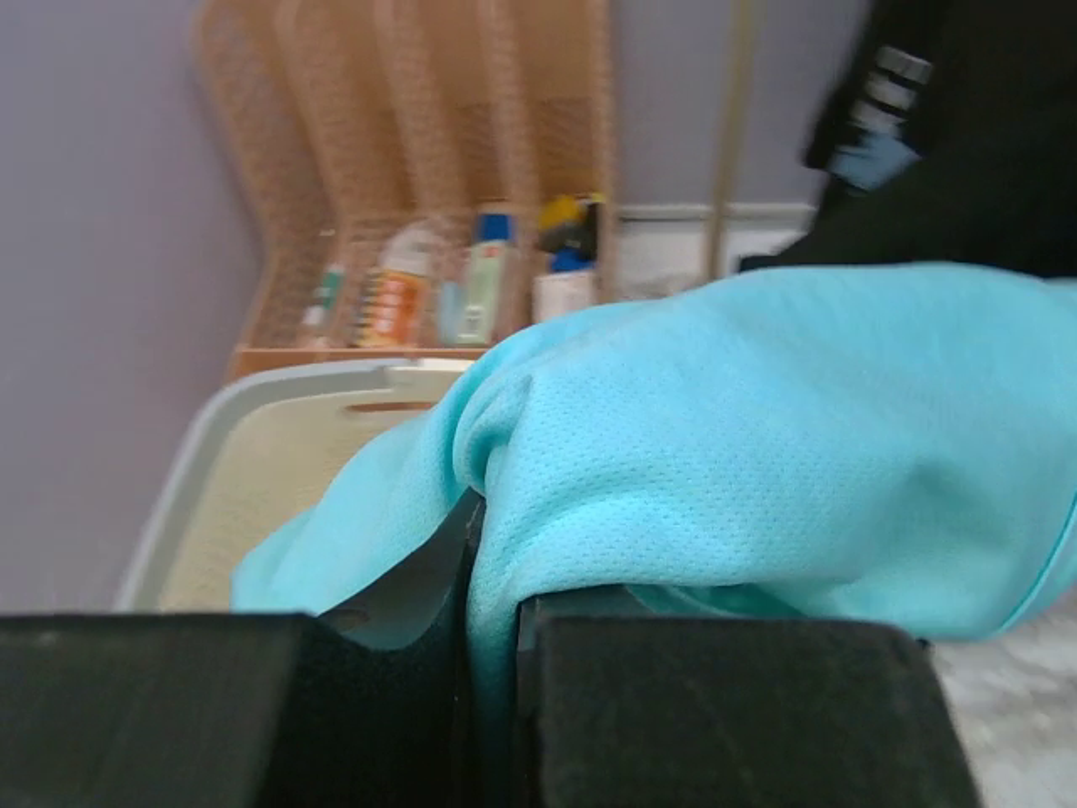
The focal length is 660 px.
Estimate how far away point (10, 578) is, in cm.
41.2
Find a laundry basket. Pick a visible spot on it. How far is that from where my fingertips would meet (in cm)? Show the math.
Where the fingertips would meet: at (512, 495), depth ≈ 14.9 cm
Laundry basket: at (275, 436), depth ≈ 46.6 cm
Forward = object depth − fingertip depth = 46.6 − 14.9 = 31.7 cm
Right of the fingertips ≈ -18.4 cm
Down from the fingertips ≈ -0.2 cm
Distance = √(forward² + right² + down²) = √(31.7² + (-18.4)² + (-0.2)²) = 36.7 cm
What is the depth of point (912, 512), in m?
0.117
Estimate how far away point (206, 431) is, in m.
0.418
